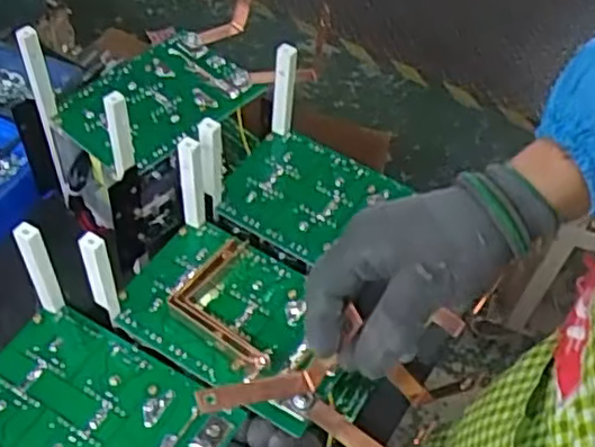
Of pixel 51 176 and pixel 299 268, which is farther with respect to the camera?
pixel 51 176

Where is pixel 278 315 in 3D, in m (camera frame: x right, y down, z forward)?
(-0.014, 0.066, 0.512)

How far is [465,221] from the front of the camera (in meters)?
0.392

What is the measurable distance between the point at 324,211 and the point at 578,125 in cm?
22.8

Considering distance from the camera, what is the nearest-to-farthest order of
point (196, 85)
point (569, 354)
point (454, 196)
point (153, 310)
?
point (569, 354)
point (454, 196)
point (153, 310)
point (196, 85)

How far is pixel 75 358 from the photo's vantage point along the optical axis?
47.9cm

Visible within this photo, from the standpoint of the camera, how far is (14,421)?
1.472 feet

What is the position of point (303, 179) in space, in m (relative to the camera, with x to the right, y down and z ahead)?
(0.004, -0.036, 0.593)

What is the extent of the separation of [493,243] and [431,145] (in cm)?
147.3

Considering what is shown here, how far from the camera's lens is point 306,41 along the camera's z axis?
209.0cm

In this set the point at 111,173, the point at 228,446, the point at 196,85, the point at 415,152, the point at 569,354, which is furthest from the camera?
the point at 415,152

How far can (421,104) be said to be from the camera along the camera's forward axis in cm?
190.3

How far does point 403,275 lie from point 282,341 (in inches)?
5.59

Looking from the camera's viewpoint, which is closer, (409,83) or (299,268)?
(299,268)

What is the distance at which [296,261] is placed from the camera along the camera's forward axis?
0.551 meters

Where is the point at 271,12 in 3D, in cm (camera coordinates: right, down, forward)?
(-7.2, -57.5, 201.7)

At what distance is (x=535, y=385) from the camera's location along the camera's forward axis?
41.9 cm

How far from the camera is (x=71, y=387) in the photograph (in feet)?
1.532

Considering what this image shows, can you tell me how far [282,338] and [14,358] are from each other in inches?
7.16

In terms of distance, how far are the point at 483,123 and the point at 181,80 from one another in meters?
1.356

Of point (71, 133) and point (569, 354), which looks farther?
point (71, 133)

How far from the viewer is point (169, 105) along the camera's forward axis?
0.632m

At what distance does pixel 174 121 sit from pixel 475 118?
54.63 inches
